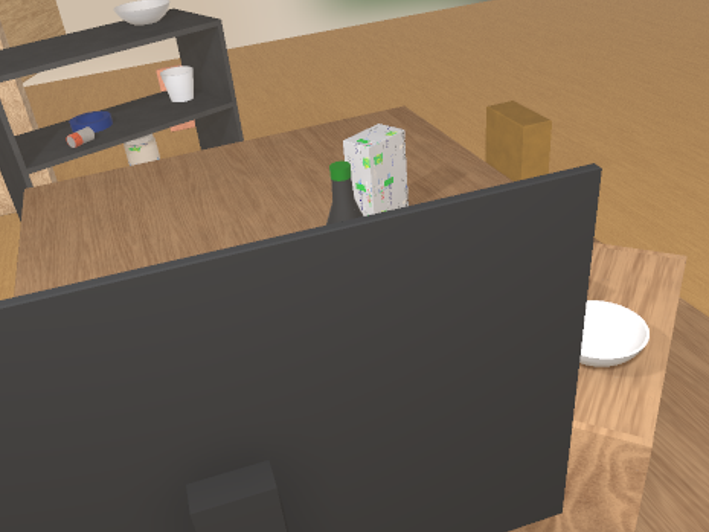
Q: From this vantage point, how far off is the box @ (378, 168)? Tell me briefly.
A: About 1.232 m from the camera.
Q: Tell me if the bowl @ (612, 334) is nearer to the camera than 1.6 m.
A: yep
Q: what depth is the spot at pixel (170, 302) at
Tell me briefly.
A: Maybe 0.375 m.
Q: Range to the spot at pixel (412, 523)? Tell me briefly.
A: Maybe 0.533 m.
